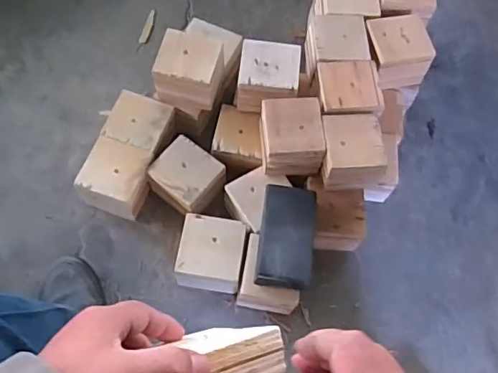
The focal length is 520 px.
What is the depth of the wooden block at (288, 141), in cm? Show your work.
Edge pixels: (292, 98), (292, 175)
True span ≈ 11.7 cm
Span in the image = 175 - 98 = 77 px
Distance = focal length · true span / span in the image = 520 · 11.7 / 77 = 79.0 cm
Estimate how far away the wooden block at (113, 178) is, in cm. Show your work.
Edge pixels: (80, 169), (147, 195)
True span ≈ 11.7 cm
Span in the image = √((147 - 80)² + (195 - 169)²) = 72 px
Distance = focal length · true span / span in the image = 520 · 11.7 / 72 = 84.5 cm
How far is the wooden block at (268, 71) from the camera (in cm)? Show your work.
Edge pixels: (259, 40), (259, 112)
True span ≈ 11.5 cm
Span in the image = 112 - 40 = 72 px
Distance = focal length · true span / span in the image = 520 · 11.5 / 72 = 83.1 cm
